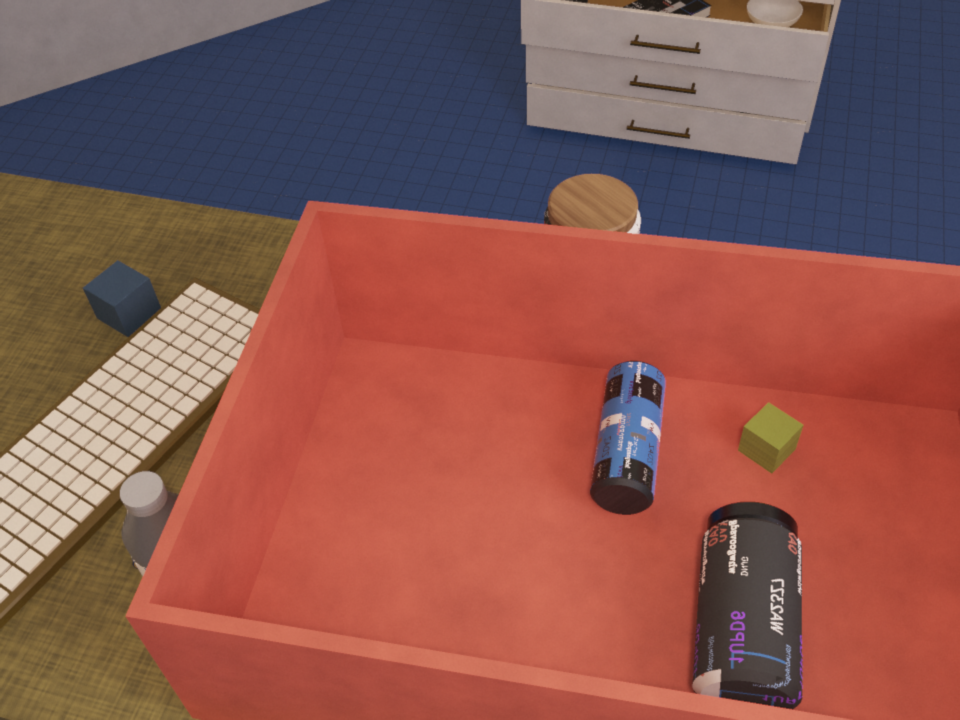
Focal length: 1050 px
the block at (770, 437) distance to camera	89.7 cm
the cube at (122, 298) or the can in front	The can
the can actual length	13.8 cm
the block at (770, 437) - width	4.8 cm
